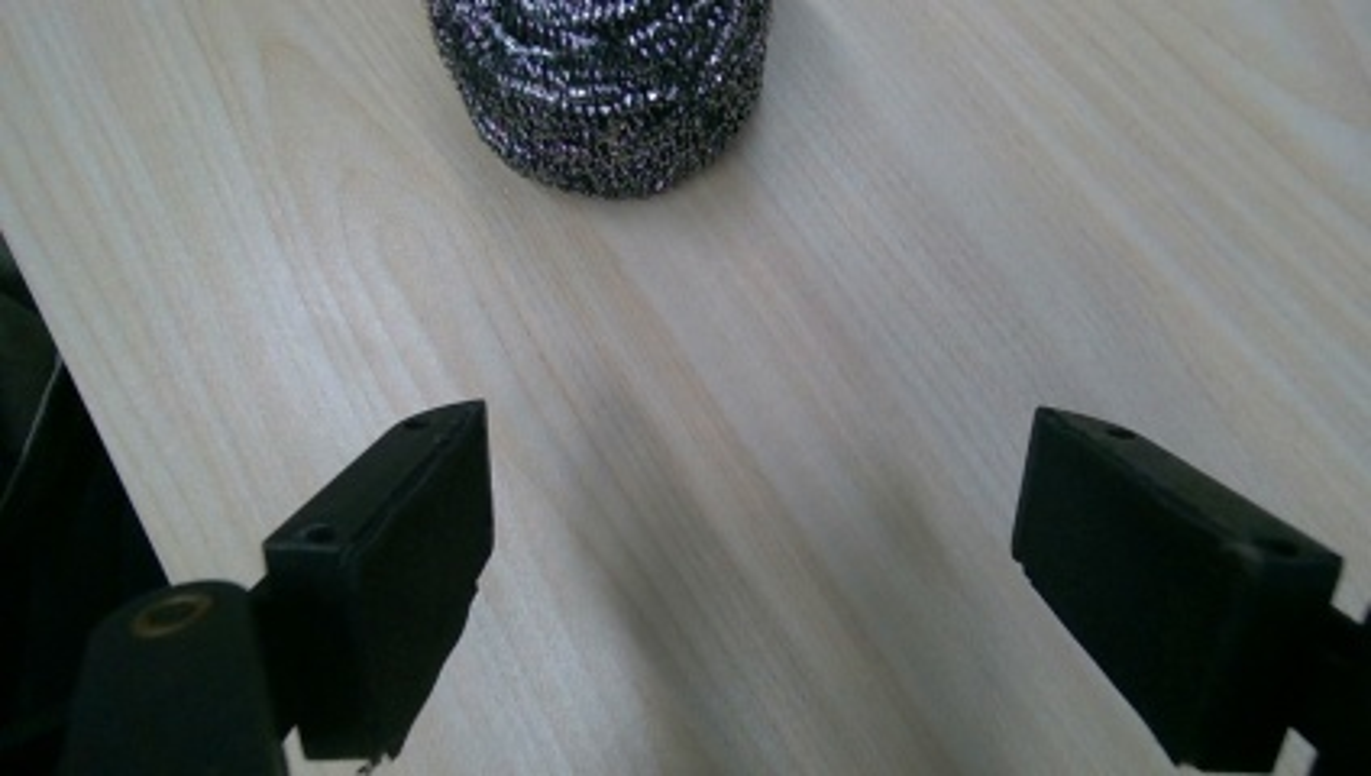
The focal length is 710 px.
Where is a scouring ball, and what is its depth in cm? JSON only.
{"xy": [606, 79], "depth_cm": 10.5}
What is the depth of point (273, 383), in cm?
13.9
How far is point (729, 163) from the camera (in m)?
0.138
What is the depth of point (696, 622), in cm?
12.5
